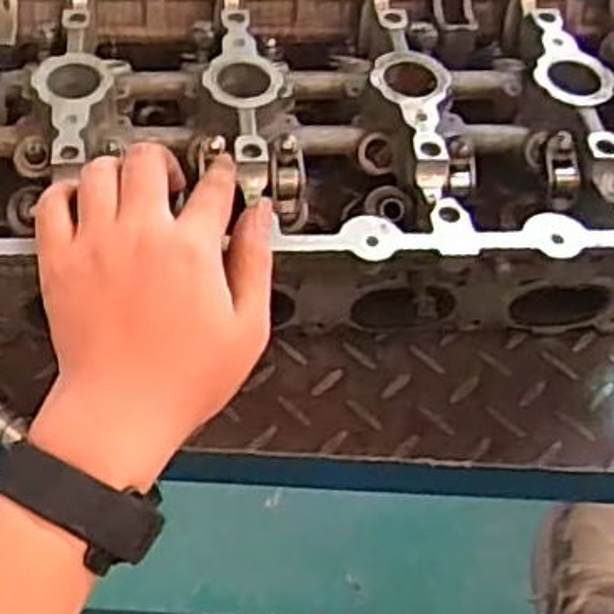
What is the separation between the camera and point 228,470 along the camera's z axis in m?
0.53

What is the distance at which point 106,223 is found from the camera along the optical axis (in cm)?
40.7

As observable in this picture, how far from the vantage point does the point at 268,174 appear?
1.568ft

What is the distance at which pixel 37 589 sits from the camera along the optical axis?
362 mm

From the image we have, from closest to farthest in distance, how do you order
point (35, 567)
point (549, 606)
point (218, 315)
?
point (35, 567) → point (218, 315) → point (549, 606)

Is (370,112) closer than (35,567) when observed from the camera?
No

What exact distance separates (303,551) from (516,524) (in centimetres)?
23.2

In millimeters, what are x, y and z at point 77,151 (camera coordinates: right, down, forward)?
(-115, -78, 459)

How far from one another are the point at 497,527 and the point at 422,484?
566 mm

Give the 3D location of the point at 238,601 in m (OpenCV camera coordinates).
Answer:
(-0.079, 0.315, 1.071)

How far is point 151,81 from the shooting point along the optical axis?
0.52m

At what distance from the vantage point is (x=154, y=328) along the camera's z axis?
0.39m

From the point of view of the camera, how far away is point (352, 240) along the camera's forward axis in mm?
446

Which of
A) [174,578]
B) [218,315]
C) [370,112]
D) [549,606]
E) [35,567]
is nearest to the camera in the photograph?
[35,567]

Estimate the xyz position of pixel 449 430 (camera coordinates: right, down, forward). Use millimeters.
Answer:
(76, 66, 545)

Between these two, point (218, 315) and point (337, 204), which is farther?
point (337, 204)

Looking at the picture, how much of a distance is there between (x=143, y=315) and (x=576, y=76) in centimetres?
29.4

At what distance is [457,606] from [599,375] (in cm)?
57.7

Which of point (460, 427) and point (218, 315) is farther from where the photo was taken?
point (460, 427)

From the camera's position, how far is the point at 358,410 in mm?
548

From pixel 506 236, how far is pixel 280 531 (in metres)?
0.72

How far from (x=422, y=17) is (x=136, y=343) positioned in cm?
29.7

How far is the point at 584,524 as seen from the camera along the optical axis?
0.88 m
